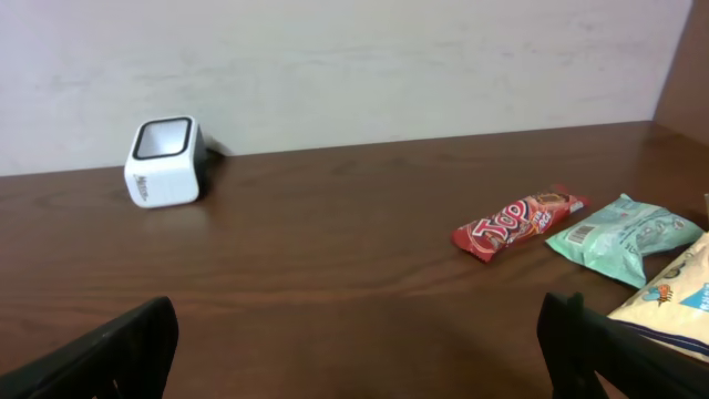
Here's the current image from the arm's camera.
1. How far forward of the tool tip is the yellow snack bag at 666,310, along the tool axis? Tell me briefly.
Estimated 0.129 metres.
2. Ignoring left-right and up-down, how far ahead of the fingers along the gripper's pointing direction is the green wipes pack at 634,228? Answer in a sentence.
I'd say 0.214 metres.
3. Is the yellow snack bag at 666,310 to the gripper's left or to its right? Answer in a sentence.
For the yellow snack bag at 666,310, it's right.
